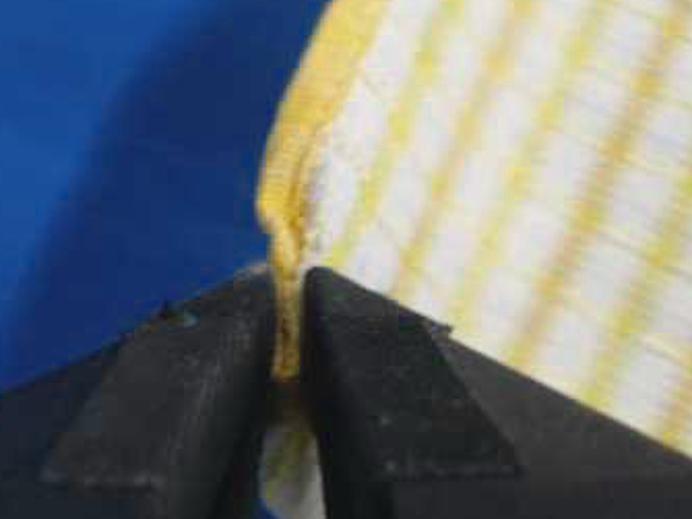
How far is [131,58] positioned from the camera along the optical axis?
0.223 meters

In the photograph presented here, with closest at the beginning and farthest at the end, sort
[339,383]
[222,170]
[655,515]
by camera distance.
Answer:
[655,515] < [339,383] < [222,170]

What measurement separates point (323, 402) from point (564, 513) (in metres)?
0.049

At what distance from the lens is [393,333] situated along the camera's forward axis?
12.9 centimetres

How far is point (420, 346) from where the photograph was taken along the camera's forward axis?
0.411ft

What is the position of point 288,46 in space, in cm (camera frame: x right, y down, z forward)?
(-1.0, -3.7, 22.6)

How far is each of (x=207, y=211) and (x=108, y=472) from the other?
12.7cm

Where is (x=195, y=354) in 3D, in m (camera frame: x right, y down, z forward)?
(-0.014, 0.009, 0.118)

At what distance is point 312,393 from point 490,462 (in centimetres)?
5.2

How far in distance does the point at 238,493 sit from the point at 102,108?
0.337ft

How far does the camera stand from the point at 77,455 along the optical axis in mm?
95

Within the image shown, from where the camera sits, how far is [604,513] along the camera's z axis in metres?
0.087

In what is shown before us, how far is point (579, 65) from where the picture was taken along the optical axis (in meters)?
0.226

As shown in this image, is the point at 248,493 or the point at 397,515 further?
the point at 248,493

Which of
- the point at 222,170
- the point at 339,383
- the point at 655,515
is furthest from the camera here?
the point at 222,170

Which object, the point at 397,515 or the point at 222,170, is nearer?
the point at 397,515

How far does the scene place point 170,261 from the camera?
0.213 m

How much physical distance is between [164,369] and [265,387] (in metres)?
0.031

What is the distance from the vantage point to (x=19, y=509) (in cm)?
8.5

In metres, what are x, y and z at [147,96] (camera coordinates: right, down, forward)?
(-0.034, -0.028, 0.221)

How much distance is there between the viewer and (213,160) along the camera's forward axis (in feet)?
0.717

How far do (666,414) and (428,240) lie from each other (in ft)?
0.148
